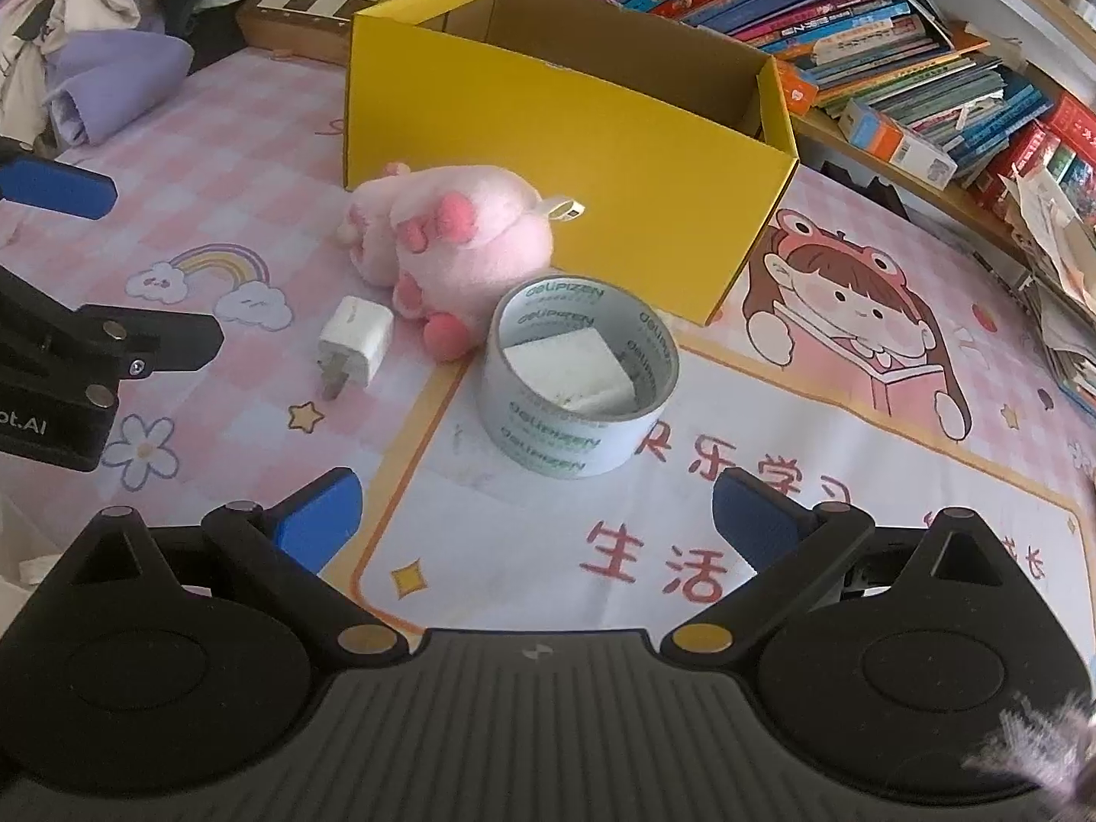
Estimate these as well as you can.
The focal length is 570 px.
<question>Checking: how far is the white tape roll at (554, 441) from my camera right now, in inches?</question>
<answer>about 8.7 in</answer>
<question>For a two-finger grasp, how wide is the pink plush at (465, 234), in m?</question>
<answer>about 0.078 m</answer>
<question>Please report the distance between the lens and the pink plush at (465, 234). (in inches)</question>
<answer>about 9.0 in</answer>
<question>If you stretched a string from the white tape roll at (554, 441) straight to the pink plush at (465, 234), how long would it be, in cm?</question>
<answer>about 9.0 cm</answer>
